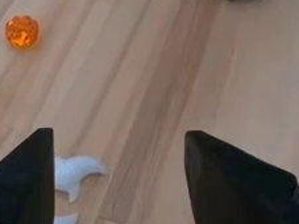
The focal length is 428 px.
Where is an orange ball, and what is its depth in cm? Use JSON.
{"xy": [20, 32], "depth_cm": 28.8}
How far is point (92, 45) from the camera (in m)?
0.293
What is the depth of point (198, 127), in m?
0.256
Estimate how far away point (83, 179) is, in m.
0.236
